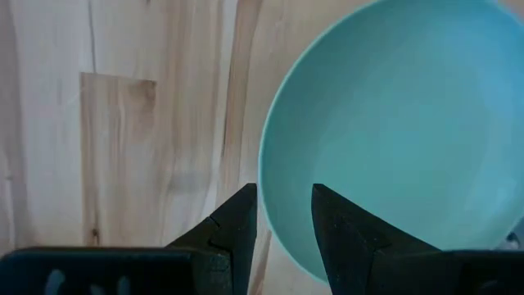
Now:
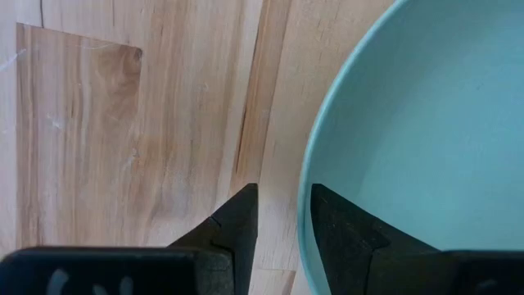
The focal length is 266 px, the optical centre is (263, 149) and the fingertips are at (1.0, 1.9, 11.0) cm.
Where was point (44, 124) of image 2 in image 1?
[97, 134]
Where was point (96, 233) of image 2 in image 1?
[132, 206]
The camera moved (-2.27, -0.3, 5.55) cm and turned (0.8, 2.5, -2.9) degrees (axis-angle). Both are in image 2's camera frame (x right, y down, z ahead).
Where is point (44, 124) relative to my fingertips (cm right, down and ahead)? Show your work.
Match in image 1: (97, 134)
Lens distortion: small
With the camera's turn undone = (97, 134) rotated by (-0.8, -2.5, 2.9) degrees = (81, 128)
Shift in x = 81 - 44 = 37 px
Pixels from centre = 81 - 263 = -182 px
Depth = (focal length * move right - pixels from centre * move ahead) / shift = (266 * (-2.27) - (-182) * 5.55) / 37 = (-603.82 - (-1010.1)) / 37 = 406.28 / 37 = 11.0 cm
Right of the camera: about -9.2 cm
Down from the camera: about -1.1 cm
Offset = (right, down, depth) - fingertips = (-9.2, -1.1, 11.0) - (1.0, 1.9, 11.0) = (-10.2, -3.0, 0.0) cm
Between the fingers? no
